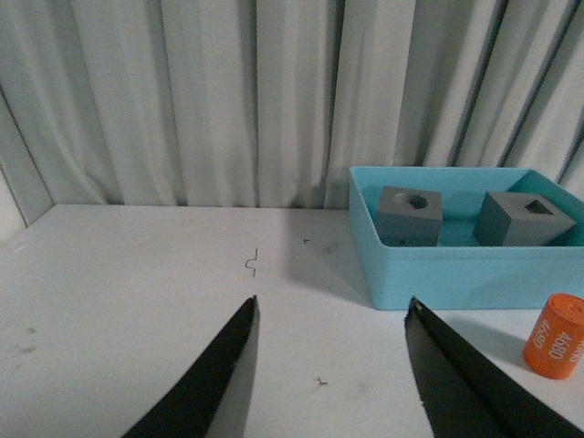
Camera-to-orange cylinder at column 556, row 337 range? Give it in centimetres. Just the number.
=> 35.3
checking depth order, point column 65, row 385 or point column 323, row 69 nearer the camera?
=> point column 65, row 385
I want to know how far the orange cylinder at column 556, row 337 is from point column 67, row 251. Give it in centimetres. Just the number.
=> 63.9
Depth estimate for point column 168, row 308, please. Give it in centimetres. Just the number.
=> 46.1
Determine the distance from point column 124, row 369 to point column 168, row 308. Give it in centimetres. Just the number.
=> 9.2
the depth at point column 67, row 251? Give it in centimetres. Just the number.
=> 55.6
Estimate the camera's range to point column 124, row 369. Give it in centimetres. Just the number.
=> 38.5
